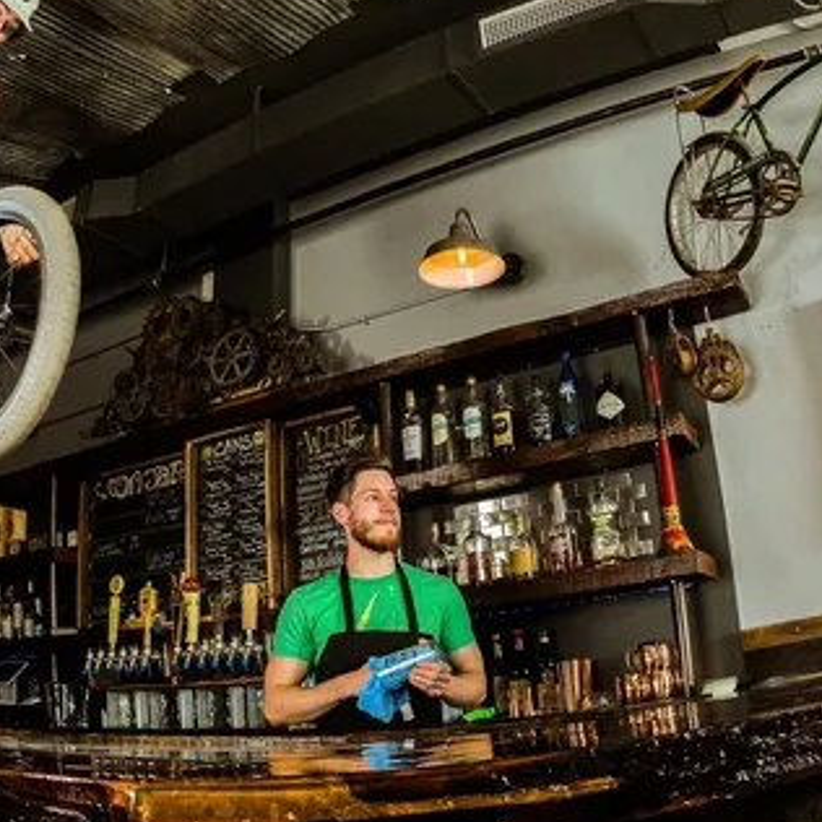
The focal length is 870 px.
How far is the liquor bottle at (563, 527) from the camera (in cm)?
330.3
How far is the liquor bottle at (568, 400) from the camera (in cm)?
339.6
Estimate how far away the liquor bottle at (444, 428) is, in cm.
352.5
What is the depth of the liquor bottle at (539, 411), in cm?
343.9
